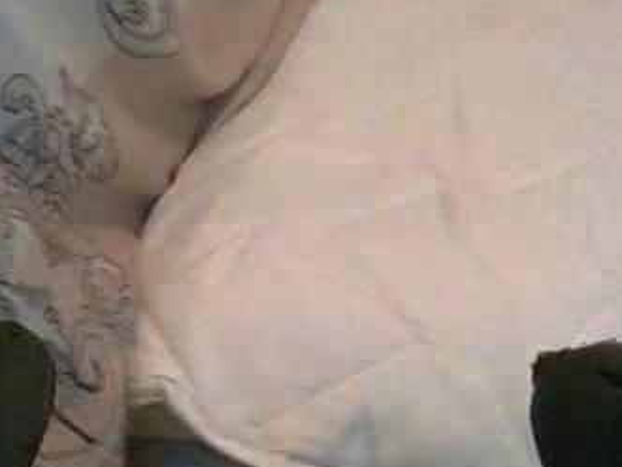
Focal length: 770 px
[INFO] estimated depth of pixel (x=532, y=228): 44.9 cm
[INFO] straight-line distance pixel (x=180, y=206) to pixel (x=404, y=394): 19.7 cm
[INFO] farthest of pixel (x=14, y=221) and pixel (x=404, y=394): pixel (x=404, y=394)
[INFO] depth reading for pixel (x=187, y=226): 46.1 cm
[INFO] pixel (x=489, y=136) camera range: 53.6 cm
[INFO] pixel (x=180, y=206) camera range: 48.5 cm
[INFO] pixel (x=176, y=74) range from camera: 51.3 cm
